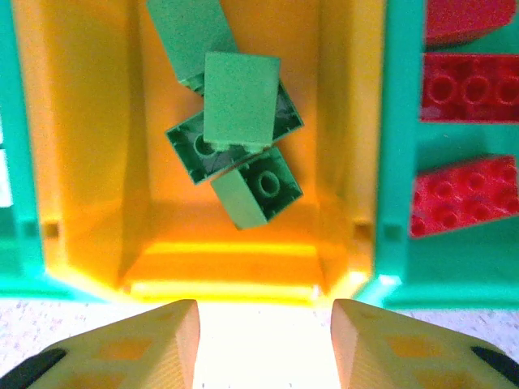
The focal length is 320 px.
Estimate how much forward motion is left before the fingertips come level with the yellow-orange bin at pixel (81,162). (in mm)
Around 51 mm to go.
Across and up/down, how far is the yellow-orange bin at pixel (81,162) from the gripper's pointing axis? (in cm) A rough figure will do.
Shift 7 cm to the left and 3 cm up.
